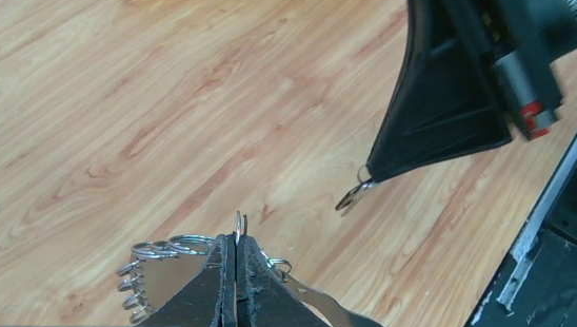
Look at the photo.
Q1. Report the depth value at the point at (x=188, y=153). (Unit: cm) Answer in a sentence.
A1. The depth is 48 centimetres.

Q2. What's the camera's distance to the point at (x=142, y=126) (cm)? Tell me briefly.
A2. 50 centimetres.

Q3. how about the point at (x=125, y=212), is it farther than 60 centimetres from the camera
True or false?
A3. False.

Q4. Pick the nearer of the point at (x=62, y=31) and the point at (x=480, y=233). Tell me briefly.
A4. The point at (x=480, y=233), I think.

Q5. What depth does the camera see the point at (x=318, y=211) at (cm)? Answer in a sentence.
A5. The point at (x=318, y=211) sits about 46 centimetres away.

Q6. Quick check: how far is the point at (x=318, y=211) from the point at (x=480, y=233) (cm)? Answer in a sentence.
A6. That's roughly 16 centimetres.

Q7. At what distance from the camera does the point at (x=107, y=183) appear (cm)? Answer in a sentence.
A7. The camera is 45 centimetres from the point at (x=107, y=183).

